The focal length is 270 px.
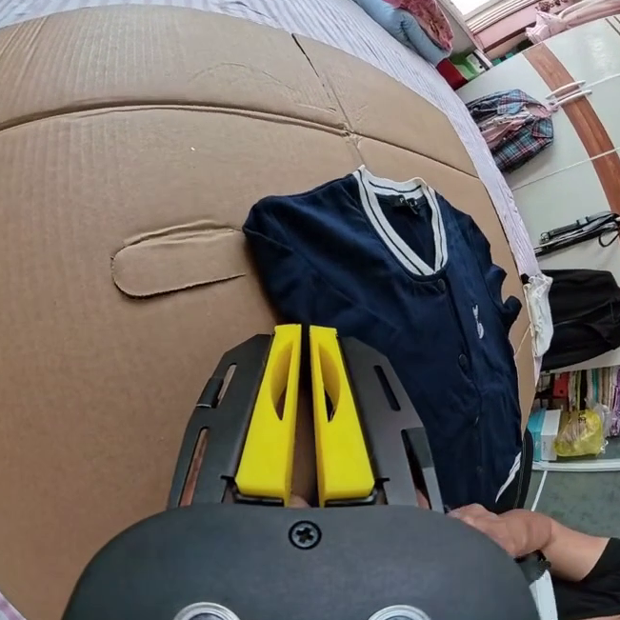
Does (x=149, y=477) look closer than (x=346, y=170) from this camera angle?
Yes

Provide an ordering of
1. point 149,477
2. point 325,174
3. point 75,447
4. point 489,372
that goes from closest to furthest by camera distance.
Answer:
1. point 75,447
2. point 149,477
3. point 325,174
4. point 489,372

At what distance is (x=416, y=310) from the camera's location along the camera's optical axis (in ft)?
1.290

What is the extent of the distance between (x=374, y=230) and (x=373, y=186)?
9.8cm

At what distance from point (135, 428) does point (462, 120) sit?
1.968 m

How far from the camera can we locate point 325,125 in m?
0.392

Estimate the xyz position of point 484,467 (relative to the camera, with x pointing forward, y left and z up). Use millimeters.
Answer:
(468, -401, -346)

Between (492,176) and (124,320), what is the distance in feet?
5.974

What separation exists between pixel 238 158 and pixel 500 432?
80.1 centimetres

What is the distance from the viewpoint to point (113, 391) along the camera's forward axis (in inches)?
6.43

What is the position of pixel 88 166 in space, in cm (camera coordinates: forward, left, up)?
(17.8, 20.5, 14.0)

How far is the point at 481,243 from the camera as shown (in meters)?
0.640

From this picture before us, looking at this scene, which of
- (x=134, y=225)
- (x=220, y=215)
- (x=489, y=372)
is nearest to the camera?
(x=134, y=225)

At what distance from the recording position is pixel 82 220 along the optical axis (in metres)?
0.171

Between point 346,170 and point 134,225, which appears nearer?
point 134,225

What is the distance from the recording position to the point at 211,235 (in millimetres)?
242

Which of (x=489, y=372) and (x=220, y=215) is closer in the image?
(x=220, y=215)

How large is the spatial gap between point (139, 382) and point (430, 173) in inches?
29.13

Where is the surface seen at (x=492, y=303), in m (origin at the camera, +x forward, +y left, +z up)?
(0.617, -0.483, 0.024)

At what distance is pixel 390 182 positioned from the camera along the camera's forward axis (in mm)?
447

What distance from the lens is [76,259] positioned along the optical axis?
0.540 feet

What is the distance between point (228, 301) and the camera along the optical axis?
237 millimetres

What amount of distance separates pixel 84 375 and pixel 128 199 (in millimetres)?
157
